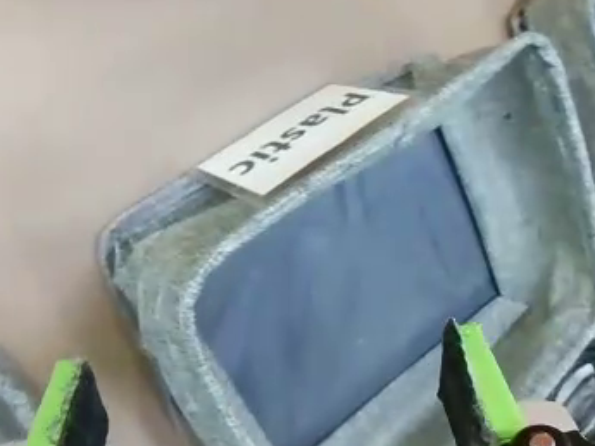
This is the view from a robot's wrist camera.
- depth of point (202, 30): 37 centimetres
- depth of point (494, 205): 45 centimetres
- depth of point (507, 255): 46 centimetres
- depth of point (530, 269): 46 centimetres
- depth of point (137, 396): 35 centimetres
